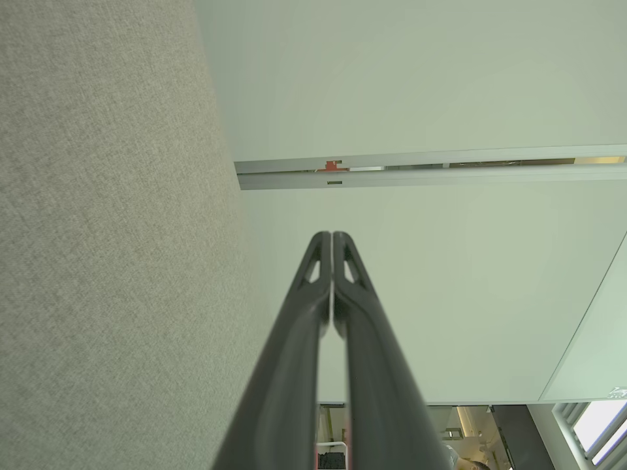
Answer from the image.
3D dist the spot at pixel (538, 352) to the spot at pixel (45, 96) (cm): 130
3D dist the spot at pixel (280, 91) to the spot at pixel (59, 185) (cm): 56
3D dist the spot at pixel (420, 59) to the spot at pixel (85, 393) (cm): 68
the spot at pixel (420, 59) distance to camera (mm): 593
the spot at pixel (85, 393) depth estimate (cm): 18
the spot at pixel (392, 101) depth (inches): 25
